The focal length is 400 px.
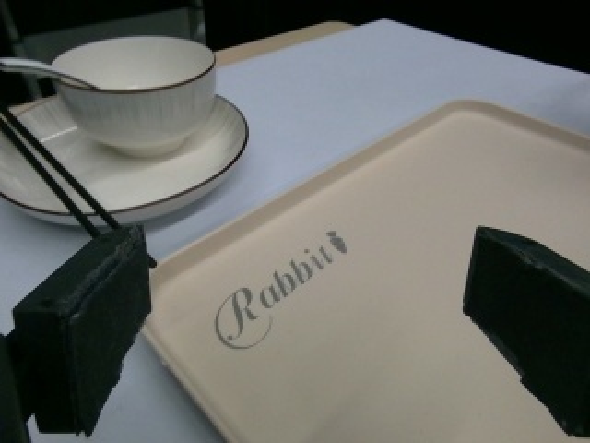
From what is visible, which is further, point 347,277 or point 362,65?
point 362,65

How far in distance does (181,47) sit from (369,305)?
0.254m

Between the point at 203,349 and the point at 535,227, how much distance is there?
0.235 meters

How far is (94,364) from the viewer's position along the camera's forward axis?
0.063m

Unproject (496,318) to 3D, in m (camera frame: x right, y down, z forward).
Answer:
(0.043, 0.021, 0.087)

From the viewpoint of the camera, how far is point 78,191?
0.242 metres

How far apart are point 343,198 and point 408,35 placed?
15.91 inches

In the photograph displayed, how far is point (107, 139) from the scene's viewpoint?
26.8cm

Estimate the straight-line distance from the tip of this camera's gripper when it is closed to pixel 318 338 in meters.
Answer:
0.107

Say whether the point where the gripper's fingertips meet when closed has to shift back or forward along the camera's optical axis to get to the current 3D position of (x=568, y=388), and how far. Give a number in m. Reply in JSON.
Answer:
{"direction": "back", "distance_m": 0.043}

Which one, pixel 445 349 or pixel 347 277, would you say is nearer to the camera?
pixel 445 349

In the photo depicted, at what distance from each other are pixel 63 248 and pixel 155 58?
177mm

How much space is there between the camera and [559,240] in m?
0.275

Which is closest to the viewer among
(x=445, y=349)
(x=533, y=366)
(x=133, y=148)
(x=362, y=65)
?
(x=533, y=366)

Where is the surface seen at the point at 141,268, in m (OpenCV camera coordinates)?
(-0.032, 0.010, 0.081)

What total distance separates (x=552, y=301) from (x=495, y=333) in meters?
0.017

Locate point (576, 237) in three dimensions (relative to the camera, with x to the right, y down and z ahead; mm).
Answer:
(189, 11, 279)

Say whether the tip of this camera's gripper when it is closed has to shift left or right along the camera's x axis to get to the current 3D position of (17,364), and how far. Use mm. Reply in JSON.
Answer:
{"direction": "left", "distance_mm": 44}

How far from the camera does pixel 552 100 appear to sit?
1.455 ft

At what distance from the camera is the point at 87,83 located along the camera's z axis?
0.256 m

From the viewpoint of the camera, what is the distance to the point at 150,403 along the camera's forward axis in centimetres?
17.7

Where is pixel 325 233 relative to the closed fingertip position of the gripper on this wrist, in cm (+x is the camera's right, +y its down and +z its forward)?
(1.6, 0.0, 15.1)

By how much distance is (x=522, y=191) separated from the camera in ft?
1.035

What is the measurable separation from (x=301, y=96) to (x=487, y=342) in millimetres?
299

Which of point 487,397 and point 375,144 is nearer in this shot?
point 487,397

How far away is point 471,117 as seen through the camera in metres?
0.400

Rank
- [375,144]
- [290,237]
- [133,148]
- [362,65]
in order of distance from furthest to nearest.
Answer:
1. [362,65]
2. [375,144]
3. [133,148]
4. [290,237]
